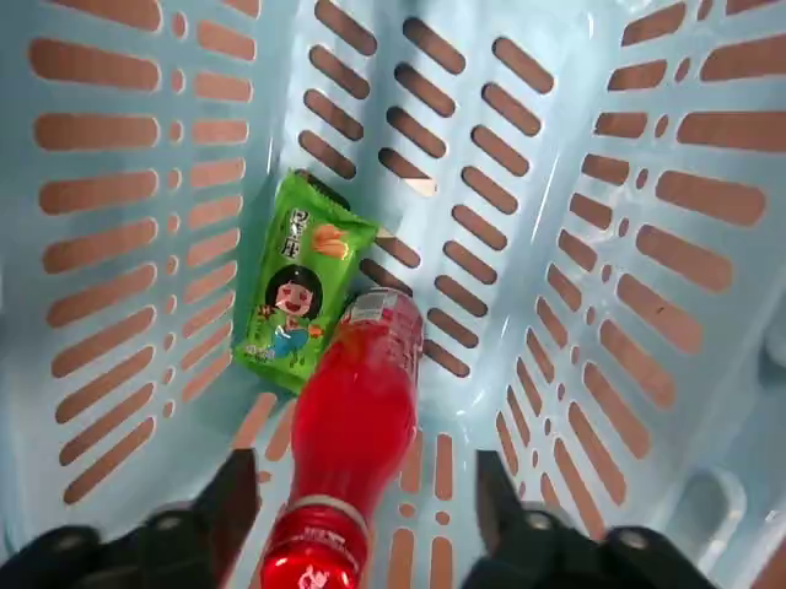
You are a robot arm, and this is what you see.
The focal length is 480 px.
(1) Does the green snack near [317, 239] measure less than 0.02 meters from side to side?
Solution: No
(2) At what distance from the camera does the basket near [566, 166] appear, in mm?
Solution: ~255 millimeters
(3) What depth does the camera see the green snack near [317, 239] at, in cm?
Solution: ~26 centimeters
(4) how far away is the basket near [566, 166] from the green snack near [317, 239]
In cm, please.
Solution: ~14 centimeters
